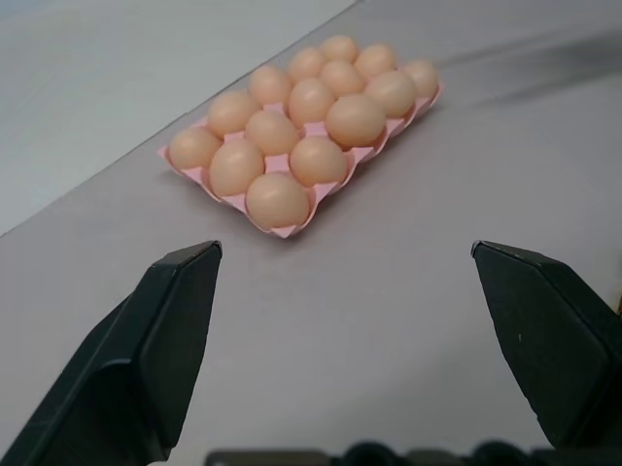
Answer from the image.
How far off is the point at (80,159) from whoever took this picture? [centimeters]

33.4

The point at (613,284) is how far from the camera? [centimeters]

23.8

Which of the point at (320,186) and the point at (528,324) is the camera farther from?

point at (320,186)

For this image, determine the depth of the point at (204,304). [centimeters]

8.9

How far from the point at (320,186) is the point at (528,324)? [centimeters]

19.8

